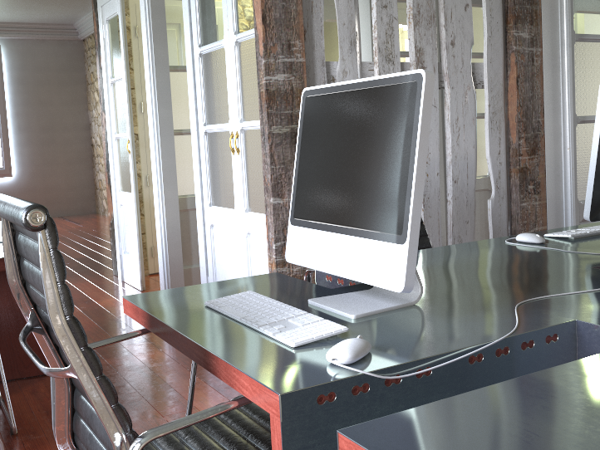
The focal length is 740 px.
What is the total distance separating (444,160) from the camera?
516 centimetres

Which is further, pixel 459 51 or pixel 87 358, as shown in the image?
pixel 459 51

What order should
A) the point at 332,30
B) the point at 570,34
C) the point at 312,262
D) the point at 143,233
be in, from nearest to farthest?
the point at 312,262
the point at 570,34
the point at 143,233
the point at 332,30

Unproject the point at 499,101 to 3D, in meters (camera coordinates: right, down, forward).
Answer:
(0.93, -0.57, 3.36)

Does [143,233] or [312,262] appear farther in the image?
[143,233]

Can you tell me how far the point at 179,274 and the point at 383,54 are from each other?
8.36ft

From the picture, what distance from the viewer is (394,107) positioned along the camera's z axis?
4.63 ft

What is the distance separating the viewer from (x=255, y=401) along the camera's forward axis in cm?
117

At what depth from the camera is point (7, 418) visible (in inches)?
122

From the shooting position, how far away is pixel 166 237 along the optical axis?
499cm

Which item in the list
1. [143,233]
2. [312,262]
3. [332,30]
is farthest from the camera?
[332,30]

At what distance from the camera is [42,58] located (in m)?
11.6

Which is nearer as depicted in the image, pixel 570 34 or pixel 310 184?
pixel 310 184

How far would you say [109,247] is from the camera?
26.4 ft

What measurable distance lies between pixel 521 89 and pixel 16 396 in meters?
2.70

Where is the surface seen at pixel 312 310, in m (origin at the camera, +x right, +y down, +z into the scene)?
(0.03, 0.18, 1.58)

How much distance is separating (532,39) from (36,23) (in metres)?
9.76

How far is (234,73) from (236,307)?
2.28 meters

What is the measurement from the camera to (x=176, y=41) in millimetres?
5013

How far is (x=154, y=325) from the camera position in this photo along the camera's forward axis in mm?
1617

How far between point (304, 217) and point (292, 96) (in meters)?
1.20

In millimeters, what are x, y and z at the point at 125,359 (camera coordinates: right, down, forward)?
(-890, 691, 3870)

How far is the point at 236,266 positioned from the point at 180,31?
1.94 m
